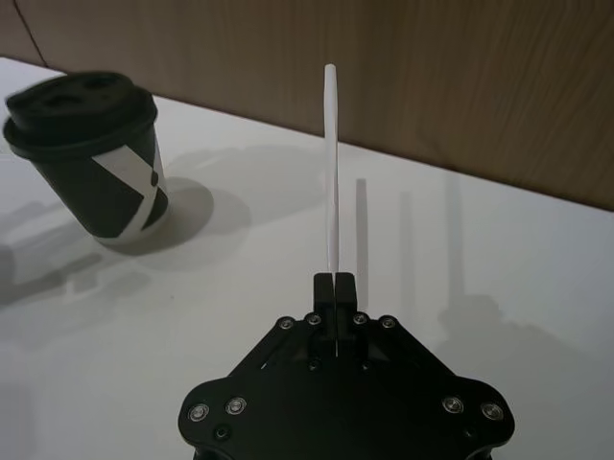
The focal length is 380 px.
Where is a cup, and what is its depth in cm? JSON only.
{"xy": [82, 126], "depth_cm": 21.6}
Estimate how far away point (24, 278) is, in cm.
26.1
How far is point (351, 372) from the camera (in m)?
0.12
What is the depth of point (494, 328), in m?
0.25
